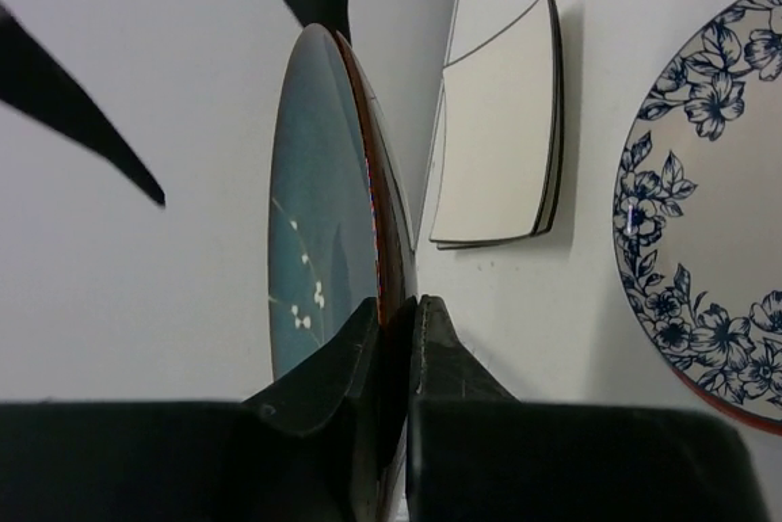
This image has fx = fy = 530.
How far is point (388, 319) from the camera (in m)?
0.117
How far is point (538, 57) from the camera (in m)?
0.459
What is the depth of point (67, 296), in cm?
67.2
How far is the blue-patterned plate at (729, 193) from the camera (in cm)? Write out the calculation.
True size ~ 20.9 cm
Opposite edges: (729, 7), (729, 412)
Size in the image = 412 - 7 = 405 px
Depth = focal length * true size / size in the image = 530 * 20.9 / 405 = 27.4 cm
